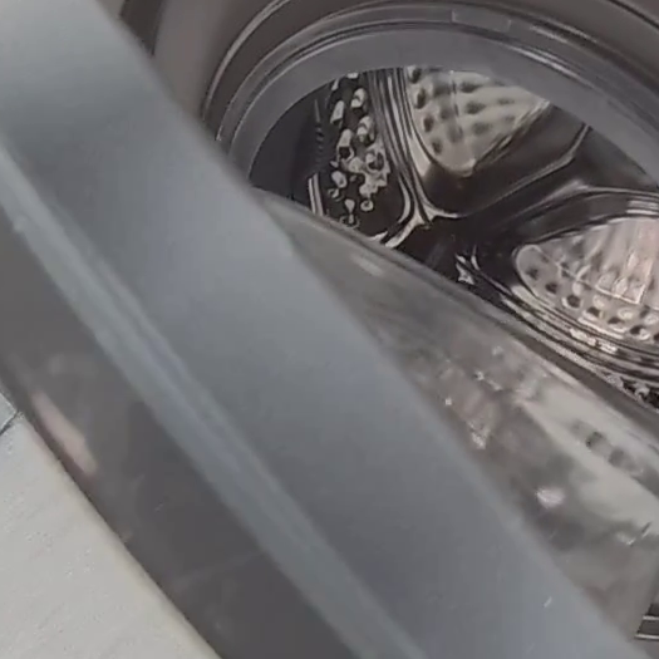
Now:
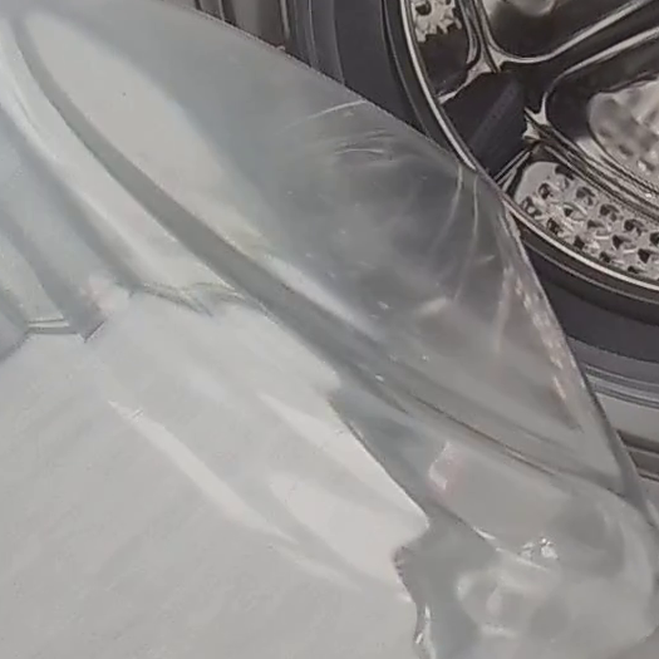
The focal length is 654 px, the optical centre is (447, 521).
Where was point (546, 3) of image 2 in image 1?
[470, 165]
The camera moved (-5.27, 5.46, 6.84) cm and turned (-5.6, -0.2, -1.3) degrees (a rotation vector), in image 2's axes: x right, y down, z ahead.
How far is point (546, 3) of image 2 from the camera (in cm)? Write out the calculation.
Match in image 1: (470, 165)
Lens distortion: too large to triangulate
Estimated depth ~ 46.1 cm
